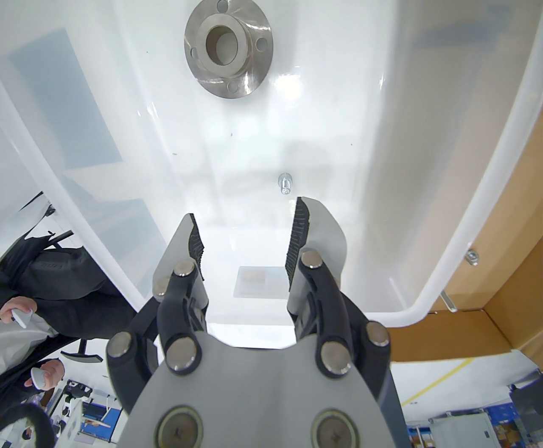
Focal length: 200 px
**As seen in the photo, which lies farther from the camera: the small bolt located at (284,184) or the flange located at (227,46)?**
the small bolt

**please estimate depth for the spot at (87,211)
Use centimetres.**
11 centimetres

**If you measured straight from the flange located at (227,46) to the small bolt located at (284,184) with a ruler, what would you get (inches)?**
4 inches

